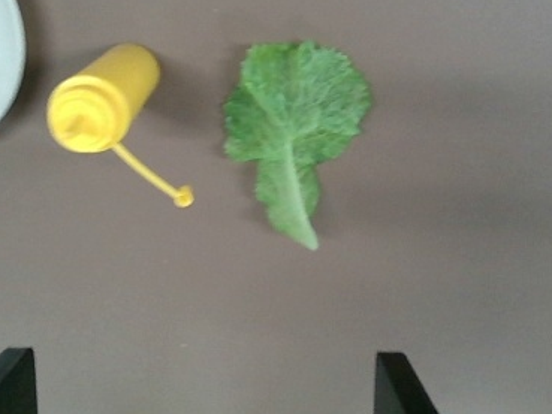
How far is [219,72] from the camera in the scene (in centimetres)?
46.6

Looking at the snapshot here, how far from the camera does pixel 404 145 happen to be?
502 mm

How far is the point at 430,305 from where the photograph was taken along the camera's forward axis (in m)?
0.575

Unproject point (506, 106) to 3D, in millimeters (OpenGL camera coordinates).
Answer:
(194, 85, -491)

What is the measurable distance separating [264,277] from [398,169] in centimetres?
16.0

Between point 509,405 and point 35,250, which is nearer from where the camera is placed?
point 35,250

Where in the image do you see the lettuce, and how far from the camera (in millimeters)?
(293, 114), 462 millimeters

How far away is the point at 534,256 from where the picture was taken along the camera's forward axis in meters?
0.555

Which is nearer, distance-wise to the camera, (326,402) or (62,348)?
(62,348)

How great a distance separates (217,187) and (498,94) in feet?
0.825

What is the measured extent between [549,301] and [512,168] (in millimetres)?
150

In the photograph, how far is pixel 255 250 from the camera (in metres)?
0.540

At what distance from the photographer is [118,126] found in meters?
0.340

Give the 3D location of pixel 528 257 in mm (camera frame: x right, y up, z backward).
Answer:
(235, -46, -556)

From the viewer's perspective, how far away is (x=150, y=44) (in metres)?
0.454

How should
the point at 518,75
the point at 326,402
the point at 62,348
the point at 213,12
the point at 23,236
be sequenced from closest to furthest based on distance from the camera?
the point at 213,12 → the point at 518,75 → the point at 23,236 → the point at 62,348 → the point at 326,402

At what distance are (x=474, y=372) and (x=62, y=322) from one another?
1.367ft

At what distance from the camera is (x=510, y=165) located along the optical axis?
0.514 m
